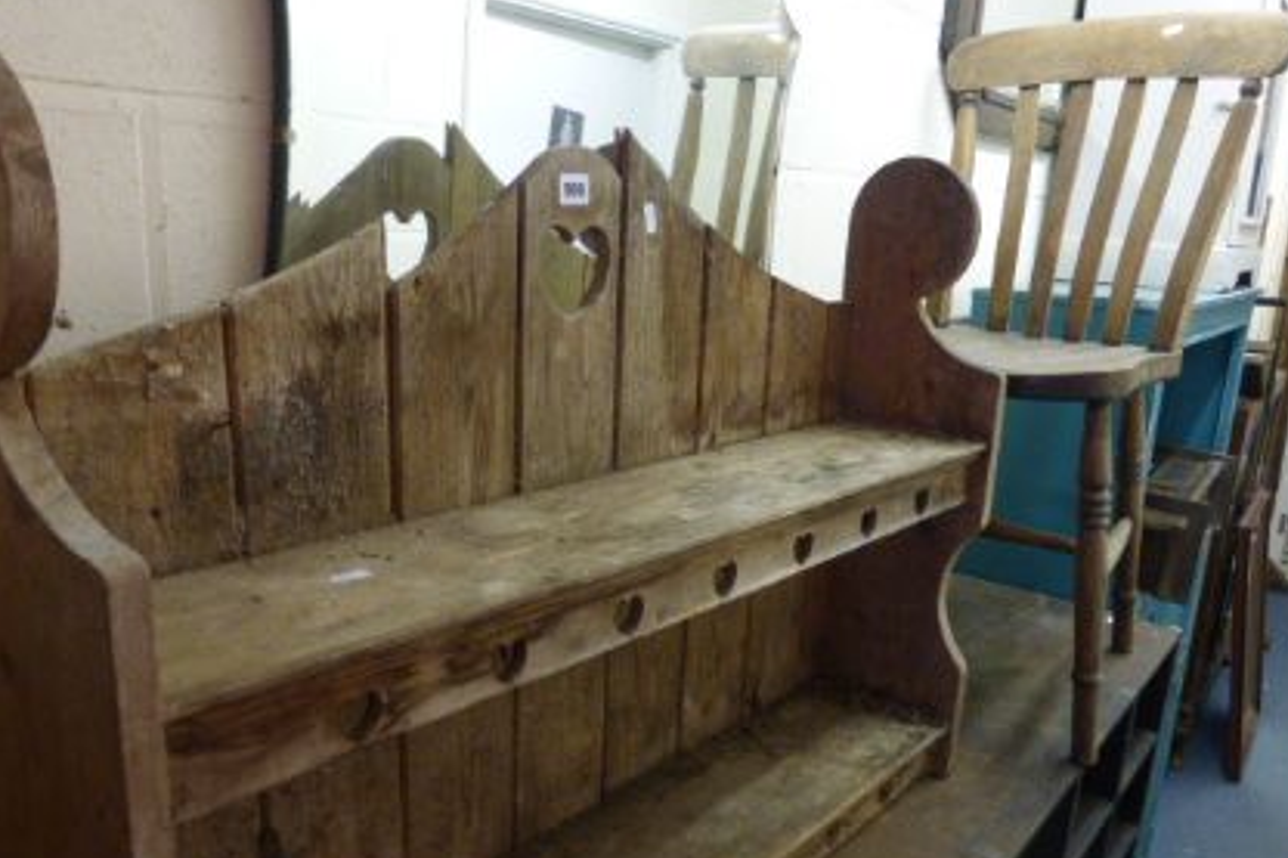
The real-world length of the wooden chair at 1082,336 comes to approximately 0.96 meters.
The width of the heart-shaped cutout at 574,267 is 0.06 meters.
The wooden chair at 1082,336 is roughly 0.34 meters across.
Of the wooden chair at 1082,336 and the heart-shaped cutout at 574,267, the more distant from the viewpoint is the wooden chair.
